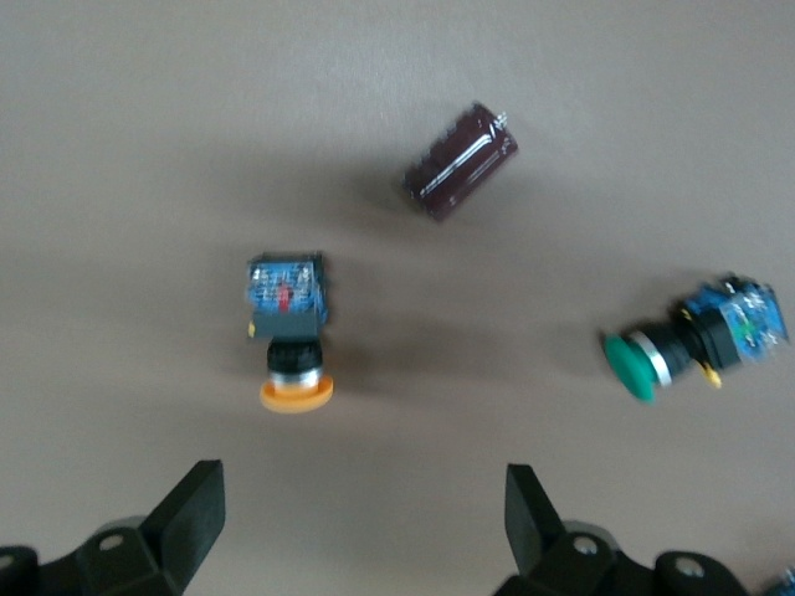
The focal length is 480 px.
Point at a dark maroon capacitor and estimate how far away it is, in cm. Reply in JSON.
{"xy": [478, 143], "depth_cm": 21.3}
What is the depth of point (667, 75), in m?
0.223
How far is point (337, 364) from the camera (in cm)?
27.6
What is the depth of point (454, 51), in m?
0.222
